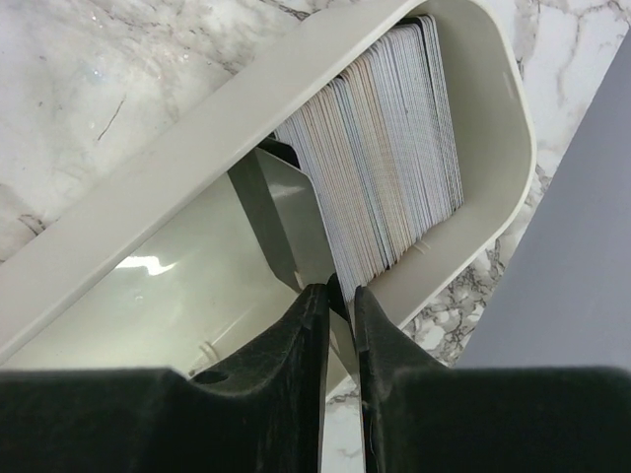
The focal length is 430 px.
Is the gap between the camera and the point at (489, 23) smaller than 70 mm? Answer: no
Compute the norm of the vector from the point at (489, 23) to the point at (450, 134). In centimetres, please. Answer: 4.6 cm
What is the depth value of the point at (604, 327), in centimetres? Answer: 28.0 cm
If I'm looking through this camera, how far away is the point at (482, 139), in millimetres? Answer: 176 mm
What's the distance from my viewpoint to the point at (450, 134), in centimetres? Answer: 17.3 cm
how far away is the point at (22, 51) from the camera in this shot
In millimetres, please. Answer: 154 mm
